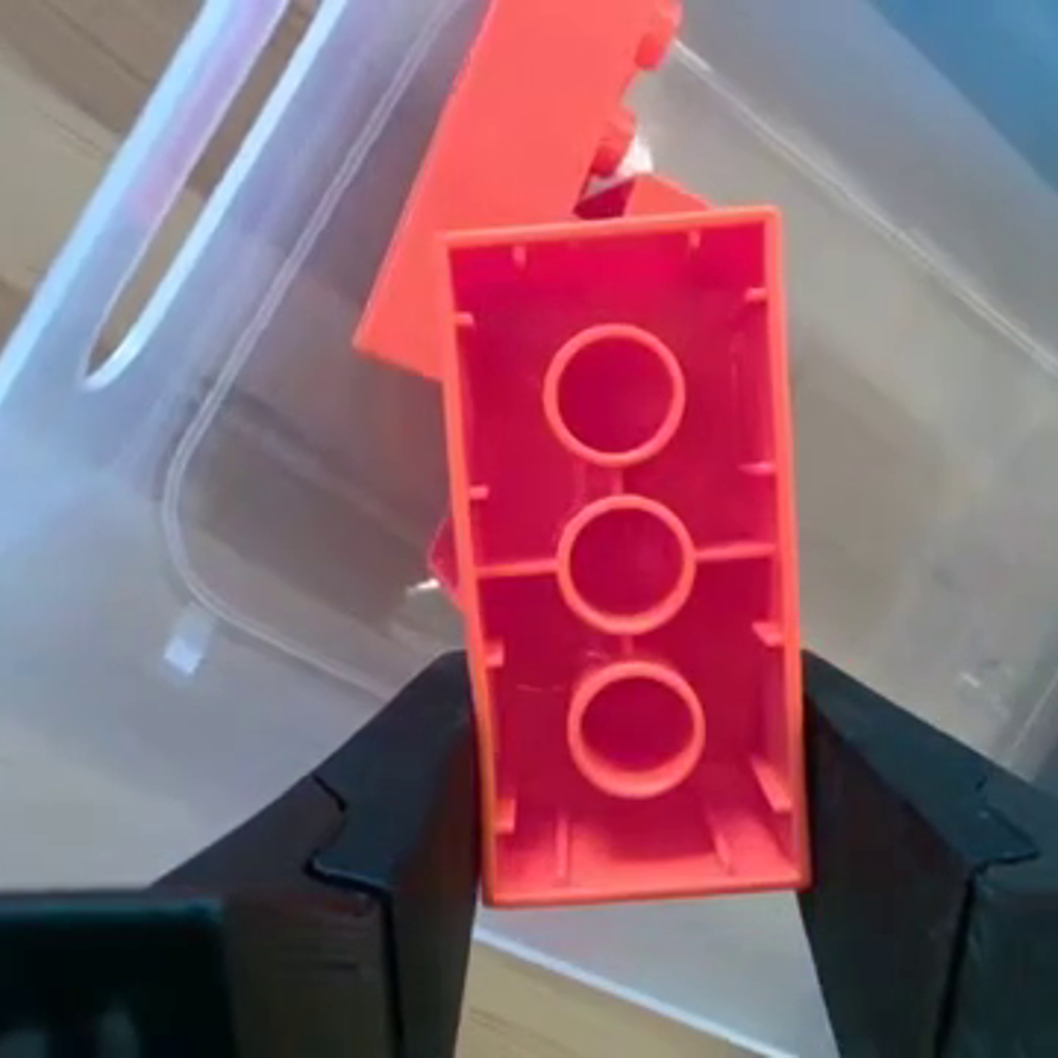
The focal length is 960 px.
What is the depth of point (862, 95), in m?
0.17
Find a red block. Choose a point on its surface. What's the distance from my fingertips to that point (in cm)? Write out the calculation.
Where the fingertips would meet: at (627, 694), depth ≈ 10.9 cm
Red block: at (618, 407), depth ≈ 9.3 cm
Ahead = object depth - fingertip depth = 9.3 - 10.9 = -1.6 cm
Right of the fingertips ≈ -0.2 cm
Down from the fingertips ≈ -3.1 cm
Distance = sqrt(ahead^2 + right^2 + down^2) = sqrt((-1.6)^2 + (-0.2)^2 + (-3.1)^2) = 3.5 cm
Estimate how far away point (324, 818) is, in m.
0.07
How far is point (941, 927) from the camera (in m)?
0.06
